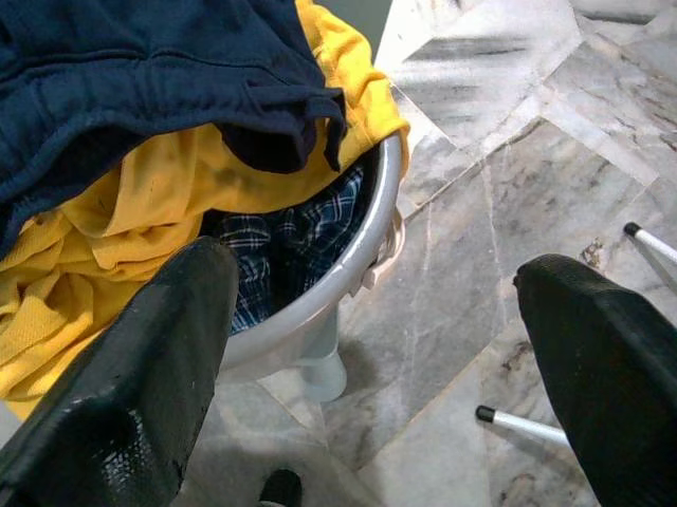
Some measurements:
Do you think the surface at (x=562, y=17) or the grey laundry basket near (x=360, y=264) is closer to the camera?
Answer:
Measured from the camera, the closer of the surface at (x=562, y=17) and the grey laundry basket near (x=360, y=264) is the grey laundry basket near (x=360, y=264).
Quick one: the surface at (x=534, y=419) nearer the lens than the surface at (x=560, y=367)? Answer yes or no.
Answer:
no
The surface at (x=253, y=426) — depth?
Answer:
The surface at (x=253, y=426) sits 76.1 cm from the camera.
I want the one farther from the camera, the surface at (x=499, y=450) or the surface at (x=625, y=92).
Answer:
In this photo, of the surface at (x=499, y=450) and the surface at (x=625, y=92), the more distant one is the surface at (x=625, y=92).
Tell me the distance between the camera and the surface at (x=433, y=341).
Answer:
The camera depth at the surface at (x=433, y=341) is 84.0 cm.
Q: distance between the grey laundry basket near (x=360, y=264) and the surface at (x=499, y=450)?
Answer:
The distance of the grey laundry basket near (x=360, y=264) from the surface at (x=499, y=450) is about 68.7 cm.
